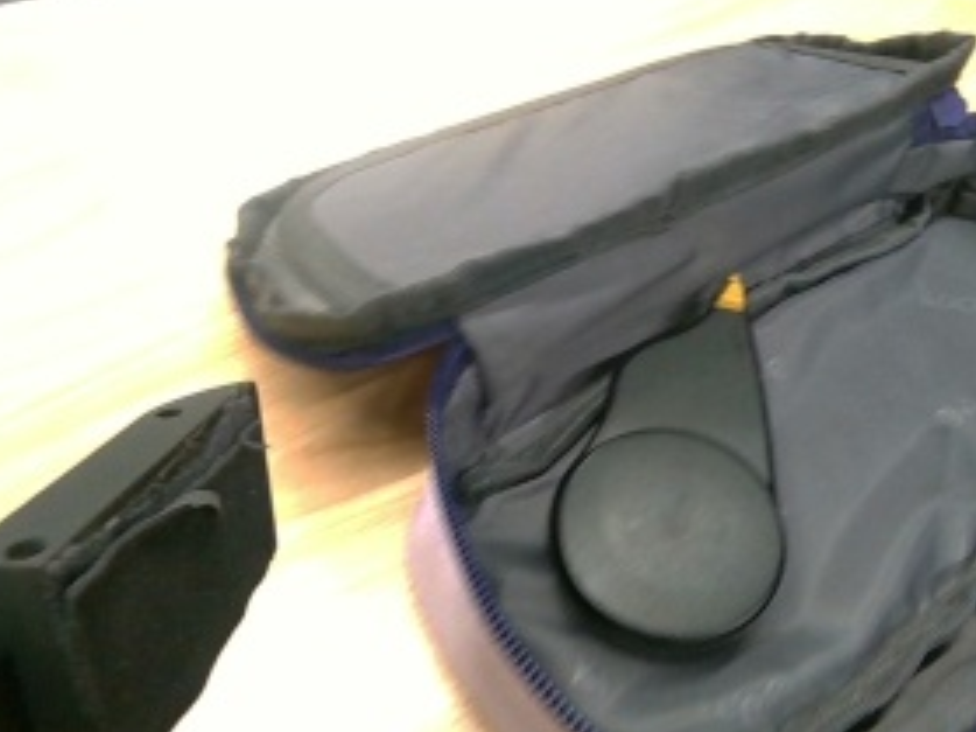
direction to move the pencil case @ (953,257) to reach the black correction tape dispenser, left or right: left
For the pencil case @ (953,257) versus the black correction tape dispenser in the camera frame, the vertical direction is up.
